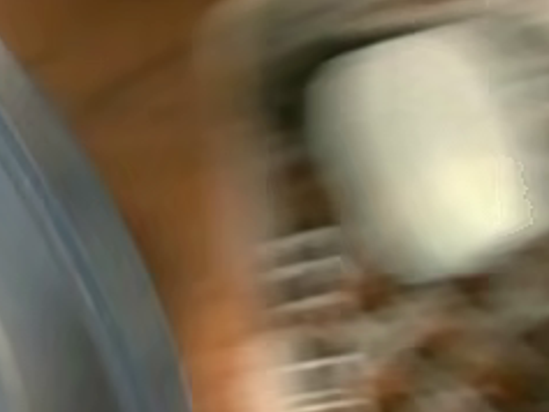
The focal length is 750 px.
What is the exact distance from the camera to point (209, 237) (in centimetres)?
42.2

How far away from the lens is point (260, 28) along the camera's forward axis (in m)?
0.40

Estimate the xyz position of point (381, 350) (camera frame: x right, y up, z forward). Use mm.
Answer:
(53, -73, 385)

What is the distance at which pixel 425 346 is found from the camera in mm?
378

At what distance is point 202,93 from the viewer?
452mm

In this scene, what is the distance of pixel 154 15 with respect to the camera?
474 mm

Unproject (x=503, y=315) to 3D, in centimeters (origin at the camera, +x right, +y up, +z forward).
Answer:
(10.7, -5.2, 36.7)

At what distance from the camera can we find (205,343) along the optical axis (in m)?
0.40

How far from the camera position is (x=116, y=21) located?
0.47 meters

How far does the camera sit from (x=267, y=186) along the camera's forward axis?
423mm

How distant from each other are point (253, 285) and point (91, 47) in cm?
18.6

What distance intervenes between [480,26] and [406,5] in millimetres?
47

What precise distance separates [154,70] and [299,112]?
0.330 ft

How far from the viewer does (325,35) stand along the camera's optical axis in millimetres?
401

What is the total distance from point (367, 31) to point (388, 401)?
0.19 metres

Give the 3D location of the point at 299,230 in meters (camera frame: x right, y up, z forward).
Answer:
(0.013, -0.014, 0.414)
